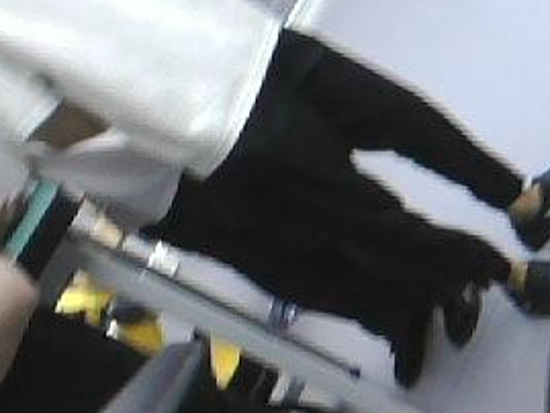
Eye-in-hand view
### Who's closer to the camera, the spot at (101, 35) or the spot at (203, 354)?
The spot at (203, 354)

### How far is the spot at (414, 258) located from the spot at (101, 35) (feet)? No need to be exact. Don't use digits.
Two feet

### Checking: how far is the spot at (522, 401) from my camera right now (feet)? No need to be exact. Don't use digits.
Six feet

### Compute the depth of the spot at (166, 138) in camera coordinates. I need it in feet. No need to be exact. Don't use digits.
Five feet

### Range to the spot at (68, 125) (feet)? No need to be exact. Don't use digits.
Five feet

